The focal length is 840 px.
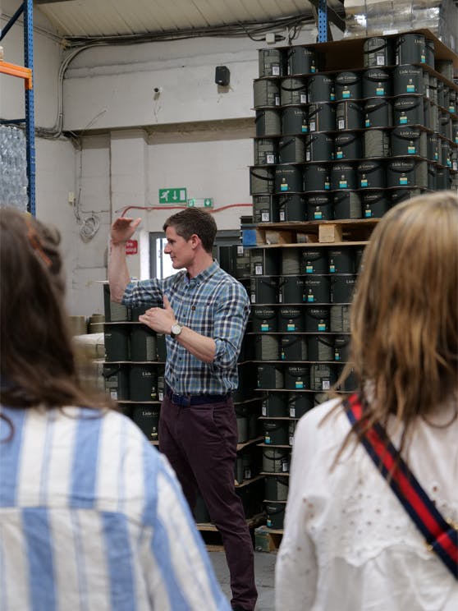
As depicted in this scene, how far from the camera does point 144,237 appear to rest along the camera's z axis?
11938 millimetres

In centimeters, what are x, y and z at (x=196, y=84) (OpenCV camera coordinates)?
(-45, -304, 1148)

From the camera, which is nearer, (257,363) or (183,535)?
(183,535)

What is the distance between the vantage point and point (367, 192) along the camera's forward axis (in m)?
6.04

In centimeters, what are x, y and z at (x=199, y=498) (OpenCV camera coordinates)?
(-22, 144, 623)

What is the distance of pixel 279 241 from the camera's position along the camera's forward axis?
625 cm

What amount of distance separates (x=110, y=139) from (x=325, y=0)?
619 cm

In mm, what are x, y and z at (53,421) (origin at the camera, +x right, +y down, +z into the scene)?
(-278, 184, 1328)

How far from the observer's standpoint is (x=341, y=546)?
151cm

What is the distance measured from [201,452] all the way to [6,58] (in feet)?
26.2

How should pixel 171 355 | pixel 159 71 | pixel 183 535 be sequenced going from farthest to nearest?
pixel 159 71, pixel 171 355, pixel 183 535

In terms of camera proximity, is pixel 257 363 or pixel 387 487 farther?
pixel 257 363

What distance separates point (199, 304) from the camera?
4.60m

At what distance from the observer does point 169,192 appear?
11.9 m

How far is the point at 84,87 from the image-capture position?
1209 centimetres

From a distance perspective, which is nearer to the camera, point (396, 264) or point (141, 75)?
point (396, 264)

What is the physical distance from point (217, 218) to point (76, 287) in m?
2.47

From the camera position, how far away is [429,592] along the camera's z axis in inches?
57.0

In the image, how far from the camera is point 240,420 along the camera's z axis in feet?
20.7

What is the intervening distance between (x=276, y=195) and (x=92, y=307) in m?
6.48

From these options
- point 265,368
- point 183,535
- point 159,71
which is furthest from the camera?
point 159,71

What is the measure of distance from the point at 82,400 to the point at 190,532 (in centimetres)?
28

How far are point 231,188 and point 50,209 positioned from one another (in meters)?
2.60
